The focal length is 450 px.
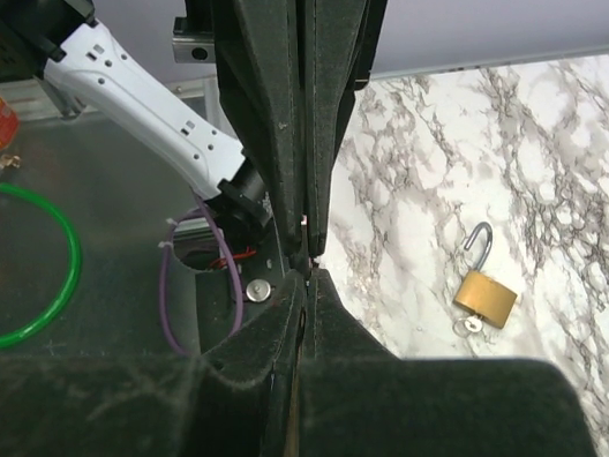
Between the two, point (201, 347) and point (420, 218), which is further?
point (420, 218)

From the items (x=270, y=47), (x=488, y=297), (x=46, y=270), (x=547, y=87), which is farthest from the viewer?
(x=547, y=87)

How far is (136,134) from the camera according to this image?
1.497 ft

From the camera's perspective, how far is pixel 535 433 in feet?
0.098

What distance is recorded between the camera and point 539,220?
2.023ft

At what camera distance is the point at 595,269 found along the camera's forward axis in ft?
1.913

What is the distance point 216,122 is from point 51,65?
0.319 m

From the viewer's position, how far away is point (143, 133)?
1.473 feet

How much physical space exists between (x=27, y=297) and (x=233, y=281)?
0.867 feet

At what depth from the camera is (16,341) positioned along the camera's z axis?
22.09 inches

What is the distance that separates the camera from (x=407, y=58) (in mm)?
770

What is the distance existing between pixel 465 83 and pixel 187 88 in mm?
457

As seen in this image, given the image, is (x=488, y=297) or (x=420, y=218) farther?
(x=420, y=218)

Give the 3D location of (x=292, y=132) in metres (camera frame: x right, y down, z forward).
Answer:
(-0.003, -0.027, 0.128)

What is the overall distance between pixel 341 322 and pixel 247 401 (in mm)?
54

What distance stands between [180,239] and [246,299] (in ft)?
0.416

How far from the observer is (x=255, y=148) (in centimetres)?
16.0

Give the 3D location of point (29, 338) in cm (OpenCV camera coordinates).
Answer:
(-33.5, 13.4, 56.7)

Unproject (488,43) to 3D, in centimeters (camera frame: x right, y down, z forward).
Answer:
(32.4, -32.6, 77.0)

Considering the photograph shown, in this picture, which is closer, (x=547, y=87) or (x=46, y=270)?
(x=46, y=270)

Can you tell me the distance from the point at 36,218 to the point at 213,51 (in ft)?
1.882

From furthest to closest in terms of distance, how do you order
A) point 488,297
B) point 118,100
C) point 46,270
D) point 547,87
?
point 547,87, point 46,270, point 488,297, point 118,100

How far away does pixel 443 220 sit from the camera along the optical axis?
62.1cm
